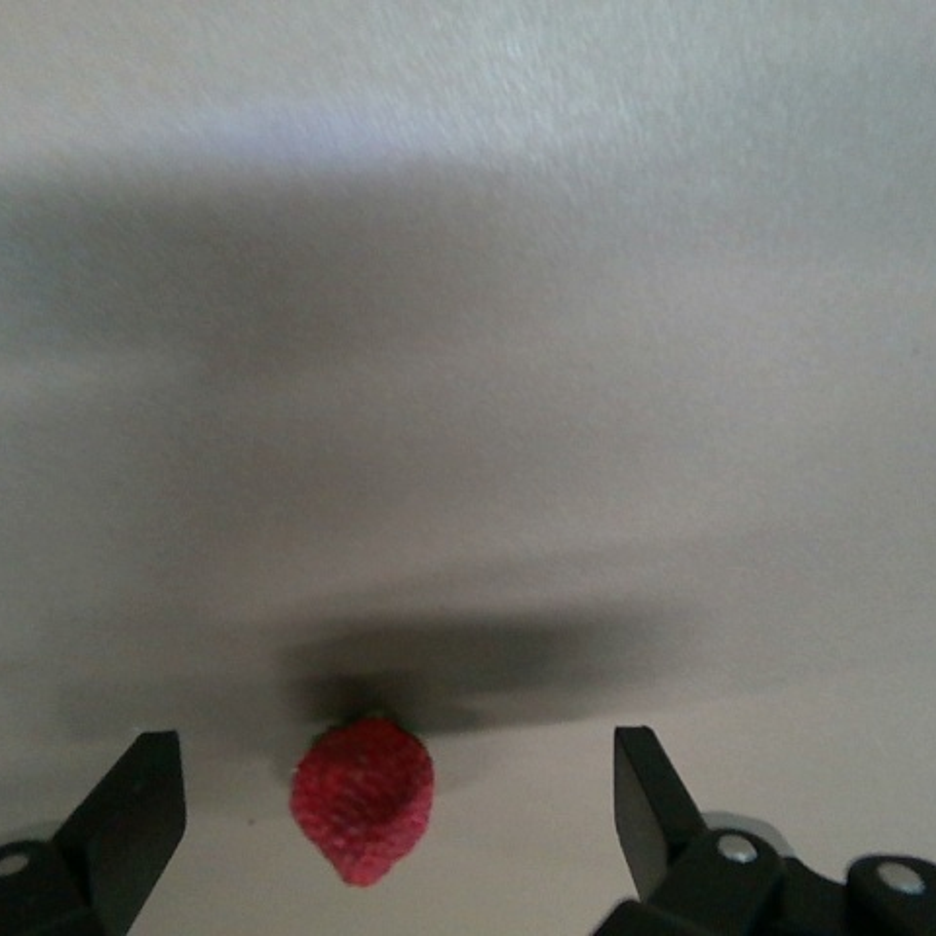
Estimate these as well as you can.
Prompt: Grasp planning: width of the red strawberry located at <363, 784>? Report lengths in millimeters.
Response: 30 millimeters.

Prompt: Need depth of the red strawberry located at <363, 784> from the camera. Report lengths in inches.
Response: 6.4 inches.

